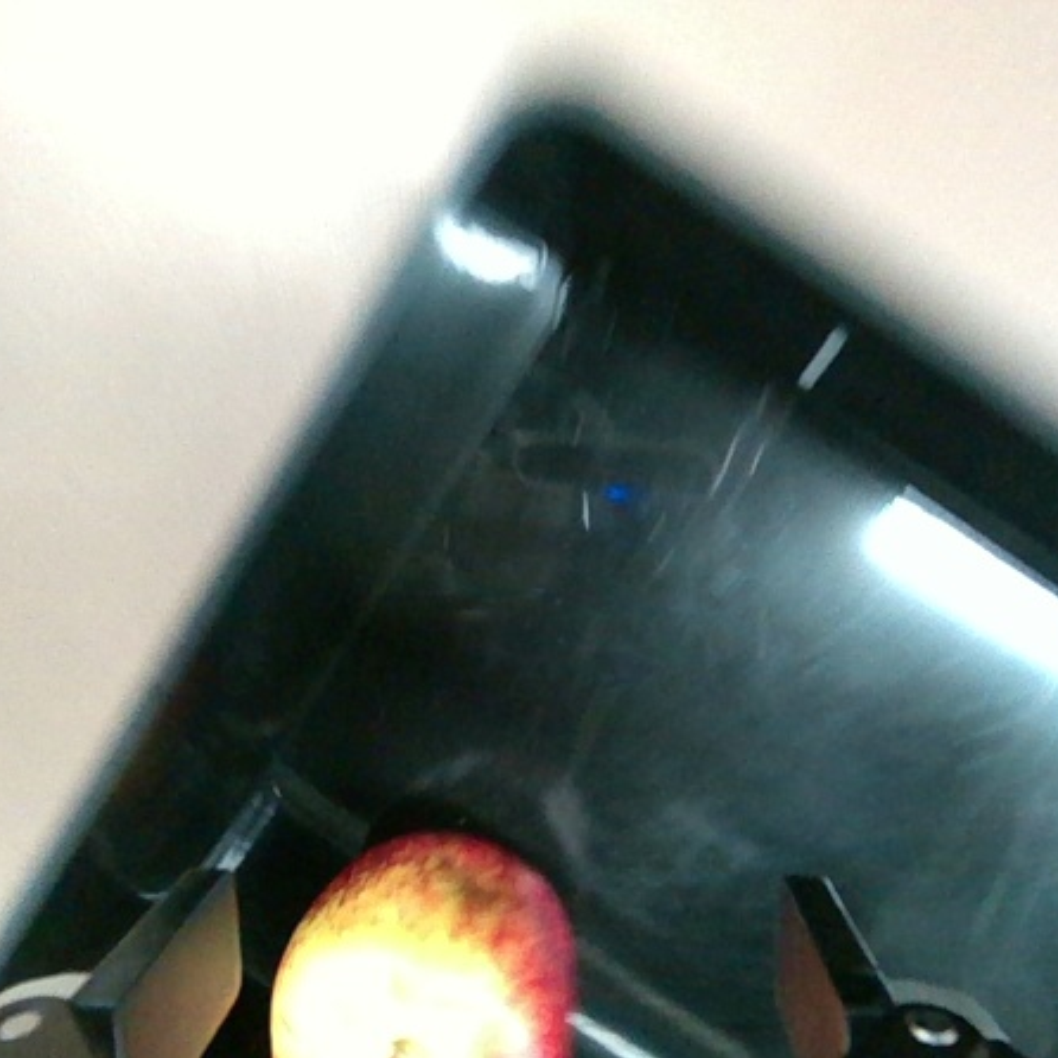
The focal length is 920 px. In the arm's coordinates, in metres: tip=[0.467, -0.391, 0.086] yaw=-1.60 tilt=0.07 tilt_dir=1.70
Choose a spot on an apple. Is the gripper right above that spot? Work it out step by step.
Apple: at (423, 985)
Spot straight below the gripper: (508, 923)
Error right in the picture ~ -0.014 m
Error up in the picture ~ -0.006 m
Picture right, in the arm's axes = (cos(yaw), sin(yaw)) = (cos(-1.60), sin(-1.60)) = (-0.029, -1.000)
Picture up, in the arm's axes = (-sin(yaw), cos(yaw)) = (1.000, -0.029)
Move = error right * picture right + error up * picture up = -0.014 * (-0.029, -1.000) + (-0.006) * (1.000, -0.029) = (-0.006, 0.014) m
Goal = tip + move = (0.467, -0.391) + (-0.006, 0.014) = (0.461, -0.377) m
Length of the move = sqrt((-0.006)**2 + 0.014**2) = 0.015 m
Lined up (within 0.02 m)? 0.015 < 0.02, so yes
